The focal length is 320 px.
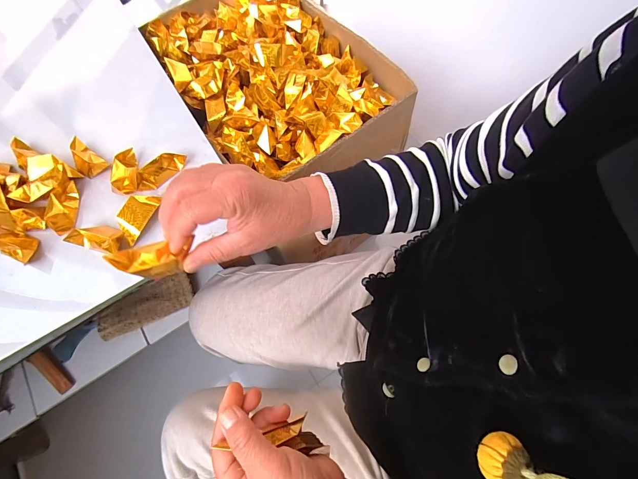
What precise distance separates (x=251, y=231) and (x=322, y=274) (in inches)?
8.74

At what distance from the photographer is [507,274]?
0.223 meters

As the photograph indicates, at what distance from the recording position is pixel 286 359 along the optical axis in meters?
0.482

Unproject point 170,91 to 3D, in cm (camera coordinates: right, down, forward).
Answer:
(-23.0, -22.9, 49.3)

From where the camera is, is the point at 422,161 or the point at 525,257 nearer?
the point at 525,257

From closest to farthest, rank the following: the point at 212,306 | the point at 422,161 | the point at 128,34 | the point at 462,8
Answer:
the point at 422,161, the point at 212,306, the point at 128,34, the point at 462,8

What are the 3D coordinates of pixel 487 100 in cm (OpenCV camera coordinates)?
(44.4, -36.6, 84.1)

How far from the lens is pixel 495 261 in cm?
23.3

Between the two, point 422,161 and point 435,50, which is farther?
point 435,50

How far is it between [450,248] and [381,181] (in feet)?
0.345

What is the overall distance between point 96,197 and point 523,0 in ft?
2.635

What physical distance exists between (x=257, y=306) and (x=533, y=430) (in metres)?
0.352

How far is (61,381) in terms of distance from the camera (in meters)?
0.534

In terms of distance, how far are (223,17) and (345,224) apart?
491mm

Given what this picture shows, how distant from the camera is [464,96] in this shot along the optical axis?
2.740 ft

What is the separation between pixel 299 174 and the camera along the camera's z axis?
448 mm

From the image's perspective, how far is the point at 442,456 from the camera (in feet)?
0.765

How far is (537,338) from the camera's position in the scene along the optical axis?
19.1cm

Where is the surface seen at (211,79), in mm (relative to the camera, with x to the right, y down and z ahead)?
(-171, -255, 505)

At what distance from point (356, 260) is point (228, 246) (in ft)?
0.849

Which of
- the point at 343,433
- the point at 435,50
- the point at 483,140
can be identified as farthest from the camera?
the point at 435,50

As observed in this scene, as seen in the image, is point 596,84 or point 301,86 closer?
point 596,84

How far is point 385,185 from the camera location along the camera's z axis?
1.095ft
